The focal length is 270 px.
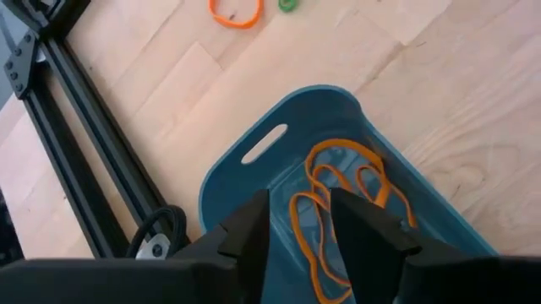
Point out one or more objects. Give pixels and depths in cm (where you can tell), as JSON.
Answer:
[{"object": "blue basket", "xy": [221, 169], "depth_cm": 15.0}, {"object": "orange rubber bands", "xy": [345, 144]}]

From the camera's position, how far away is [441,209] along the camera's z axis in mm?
130

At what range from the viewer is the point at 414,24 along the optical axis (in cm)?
17.4

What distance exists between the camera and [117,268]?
34mm

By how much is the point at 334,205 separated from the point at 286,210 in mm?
87

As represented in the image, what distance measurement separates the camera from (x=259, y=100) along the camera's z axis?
208 millimetres

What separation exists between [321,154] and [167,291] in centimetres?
15.4

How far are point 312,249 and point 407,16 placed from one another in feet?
0.536

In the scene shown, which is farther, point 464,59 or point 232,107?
point 232,107

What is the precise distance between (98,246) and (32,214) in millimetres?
126

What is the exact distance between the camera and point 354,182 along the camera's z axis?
0.567ft

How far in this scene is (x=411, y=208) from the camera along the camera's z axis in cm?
15.9

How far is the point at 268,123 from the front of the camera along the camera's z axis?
5.59 inches

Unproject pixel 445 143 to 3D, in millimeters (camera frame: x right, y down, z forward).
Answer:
(101, -6, 160)

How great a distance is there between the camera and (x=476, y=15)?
6.36 inches

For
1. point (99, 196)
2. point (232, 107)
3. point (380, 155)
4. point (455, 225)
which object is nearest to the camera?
point (455, 225)

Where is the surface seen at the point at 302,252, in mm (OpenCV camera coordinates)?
(19, 63, 177)

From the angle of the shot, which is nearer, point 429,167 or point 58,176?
point 429,167
